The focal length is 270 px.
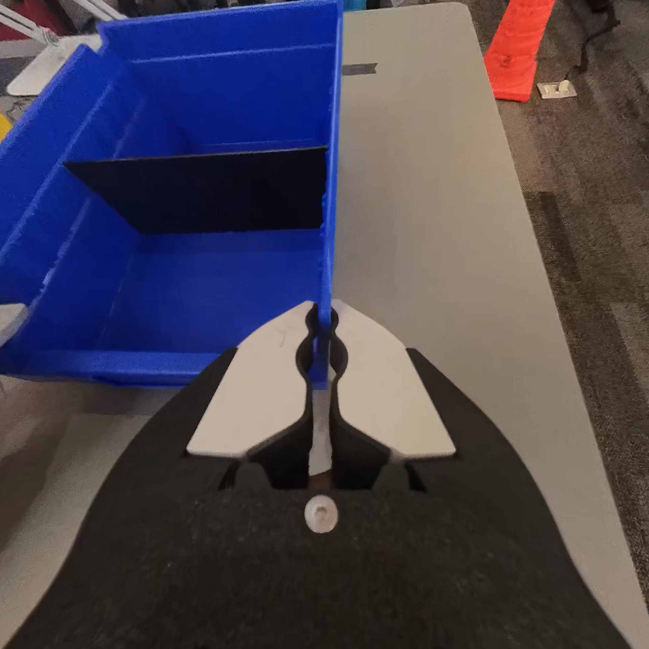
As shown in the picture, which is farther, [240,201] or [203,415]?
[240,201]

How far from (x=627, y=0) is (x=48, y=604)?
308.3 cm

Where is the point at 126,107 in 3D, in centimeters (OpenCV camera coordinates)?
(-18.2, -20.0, 25.1)

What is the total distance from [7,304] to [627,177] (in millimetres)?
1766

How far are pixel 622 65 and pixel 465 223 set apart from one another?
2141mm

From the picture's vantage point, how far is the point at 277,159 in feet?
0.614

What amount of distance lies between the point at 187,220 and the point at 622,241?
1.407m

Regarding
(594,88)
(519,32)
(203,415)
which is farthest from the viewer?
(594,88)

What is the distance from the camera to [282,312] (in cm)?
22.0

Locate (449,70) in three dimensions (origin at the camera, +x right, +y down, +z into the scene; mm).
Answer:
(154, -314, 337)

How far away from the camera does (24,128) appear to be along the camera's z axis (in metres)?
0.182

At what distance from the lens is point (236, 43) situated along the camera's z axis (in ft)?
0.782

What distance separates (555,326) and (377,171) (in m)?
0.210

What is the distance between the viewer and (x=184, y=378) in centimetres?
15.3

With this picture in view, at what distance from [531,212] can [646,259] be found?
0.388 m

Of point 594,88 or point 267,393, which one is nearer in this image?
point 267,393

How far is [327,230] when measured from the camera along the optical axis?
0.423ft

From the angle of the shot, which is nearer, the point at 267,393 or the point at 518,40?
the point at 267,393

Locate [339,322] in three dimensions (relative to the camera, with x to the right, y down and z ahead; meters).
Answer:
(0.006, -0.001, 0.108)

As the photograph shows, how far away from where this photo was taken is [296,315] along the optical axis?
0.111m

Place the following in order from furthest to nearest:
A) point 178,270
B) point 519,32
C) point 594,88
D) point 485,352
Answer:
point 594,88, point 519,32, point 178,270, point 485,352

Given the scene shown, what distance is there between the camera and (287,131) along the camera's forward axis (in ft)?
0.980

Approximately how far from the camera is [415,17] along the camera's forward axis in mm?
398
